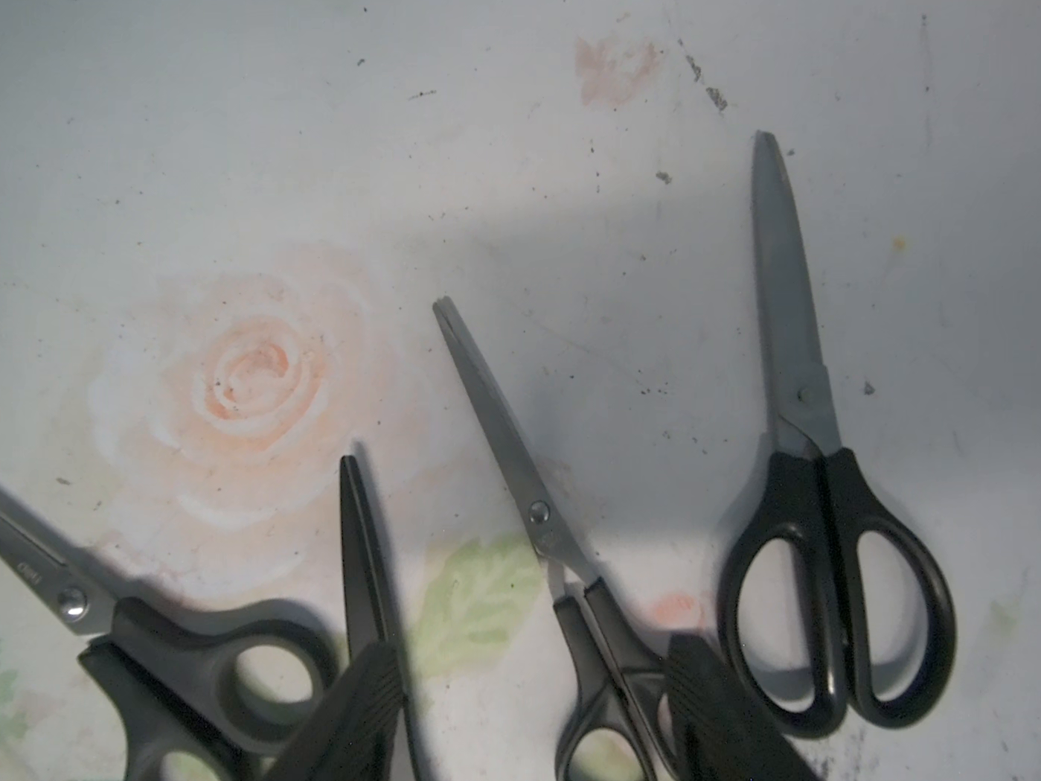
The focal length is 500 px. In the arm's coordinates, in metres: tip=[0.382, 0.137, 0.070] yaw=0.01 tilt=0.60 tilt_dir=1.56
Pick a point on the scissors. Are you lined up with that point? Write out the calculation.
Scissors: pixel (822, 510)
Where the gripper would land if lowered vertically: (516, 575)
Gap right in the picture ≈ 0.093 m
Gap up in the picture ≈ 0.020 m
Picture right, in the arm's axes = (cos(yaw), sin(yaw)) = (cos(0.01), sin(0.01)) = (1.000, 0.010)
Picture up, in the arm's axes = (-sin(yaw), cos(yaw)) = (-0.010, 1.000)
Move = gap right · picture right + gap up · picture up = 0.093 · (1.000, 0.010) + 0.020 · (-0.010, 1.000) = (0.093, 0.021) m
Goal = tip + move = (0.382, 0.137) + (0.093, 0.021) = (0.475, 0.158) m
Length of the move = √(0.093² + 0.021²) = 0.095 m
Lined up (within 0.02 m)? 0.095 ≥ 0.02, so no
